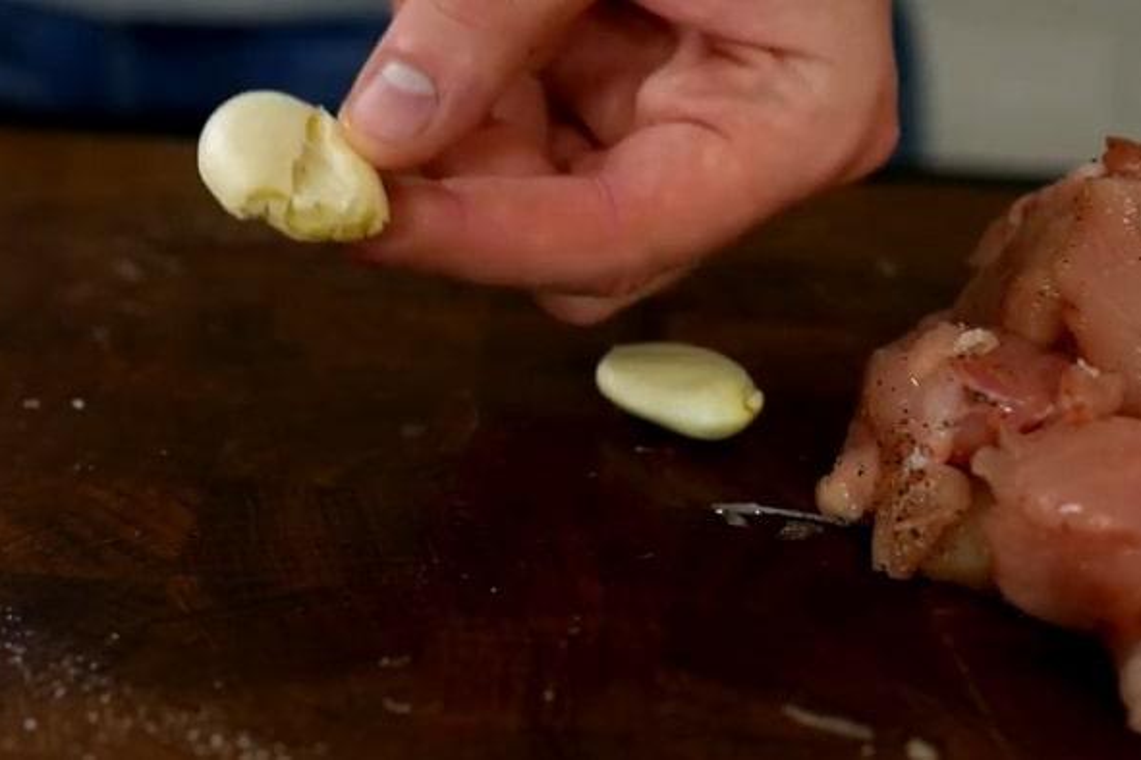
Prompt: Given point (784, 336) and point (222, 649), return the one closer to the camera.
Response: point (222, 649)

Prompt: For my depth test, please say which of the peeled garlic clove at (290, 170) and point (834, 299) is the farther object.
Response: point (834, 299)

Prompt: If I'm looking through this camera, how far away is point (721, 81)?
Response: ~44.1cm

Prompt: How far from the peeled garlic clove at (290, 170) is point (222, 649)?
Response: ~6.8cm

